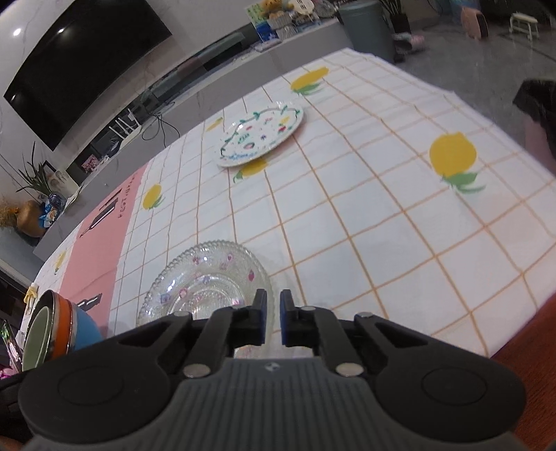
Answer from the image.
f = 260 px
deeper of pixel (108, 300) and the blue bowl at (85, 326)	pixel (108, 300)
deeper of pixel (452, 147) and pixel (65, 131)	pixel (65, 131)
deeper of pixel (333, 201) and pixel (129, 54)	pixel (129, 54)
pixel (333, 201) to the blue bowl at (85, 326) dist (millimeters)	287
pixel (65, 131)–pixel (219, 103) distance (millimeters)	1126
